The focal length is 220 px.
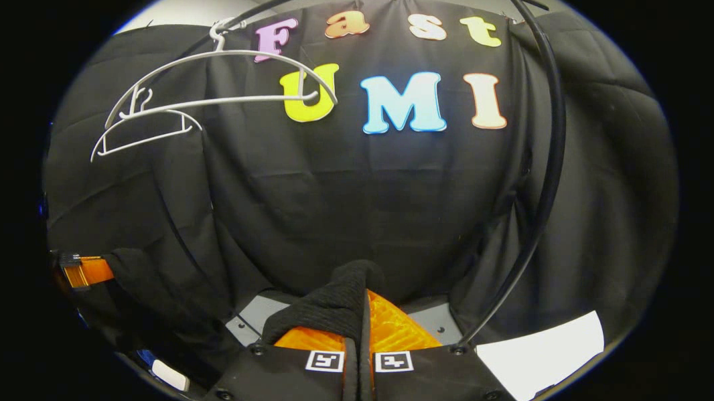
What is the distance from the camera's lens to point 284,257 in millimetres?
1093

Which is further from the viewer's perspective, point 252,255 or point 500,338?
point 252,255

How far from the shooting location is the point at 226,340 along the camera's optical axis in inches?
32.97

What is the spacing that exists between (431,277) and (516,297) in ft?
1.64

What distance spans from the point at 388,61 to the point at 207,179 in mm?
1161

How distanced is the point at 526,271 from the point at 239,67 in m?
1.84

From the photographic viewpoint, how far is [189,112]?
0.83m

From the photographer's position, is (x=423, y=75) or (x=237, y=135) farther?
(x=237, y=135)

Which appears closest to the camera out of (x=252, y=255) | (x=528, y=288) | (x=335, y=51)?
(x=528, y=288)

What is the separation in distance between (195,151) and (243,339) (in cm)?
127.6

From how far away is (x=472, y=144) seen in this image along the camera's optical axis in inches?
30.36

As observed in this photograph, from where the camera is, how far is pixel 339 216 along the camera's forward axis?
974mm

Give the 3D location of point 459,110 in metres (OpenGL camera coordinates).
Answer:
(0.422, 0.426, -0.749)

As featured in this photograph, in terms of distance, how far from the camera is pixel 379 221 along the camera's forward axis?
3.109ft

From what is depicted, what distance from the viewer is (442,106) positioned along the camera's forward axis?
76.4 cm

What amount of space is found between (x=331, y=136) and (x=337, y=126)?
5.4 centimetres

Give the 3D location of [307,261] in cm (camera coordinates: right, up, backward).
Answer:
(-26.5, -36.6, -107.9)

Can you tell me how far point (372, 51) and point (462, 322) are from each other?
5.579ft

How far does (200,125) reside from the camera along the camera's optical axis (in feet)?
2.94

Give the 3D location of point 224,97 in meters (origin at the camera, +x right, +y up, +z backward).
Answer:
(-0.730, 0.645, -0.893)

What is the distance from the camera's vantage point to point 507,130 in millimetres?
716

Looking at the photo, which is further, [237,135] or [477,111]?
[237,135]

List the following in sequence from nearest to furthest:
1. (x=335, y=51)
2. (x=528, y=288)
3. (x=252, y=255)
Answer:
1. (x=528, y=288)
2. (x=335, y=51)
3. (x=252, y=255)
